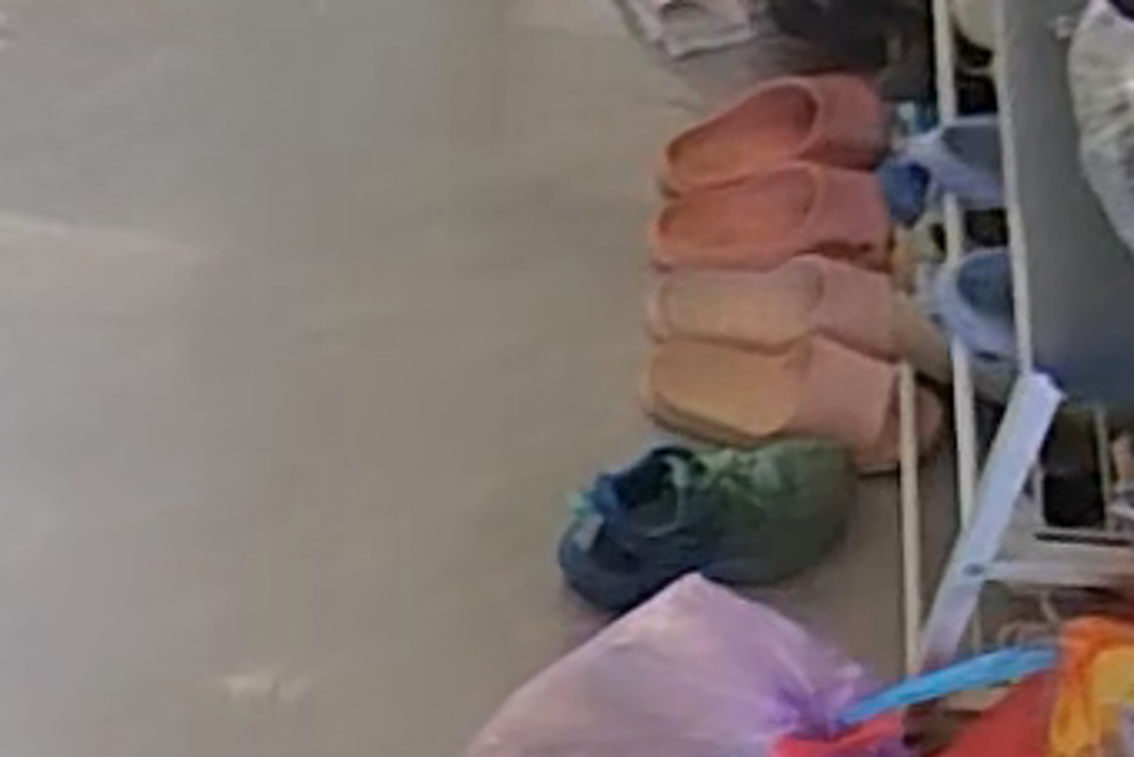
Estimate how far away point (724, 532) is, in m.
1.40
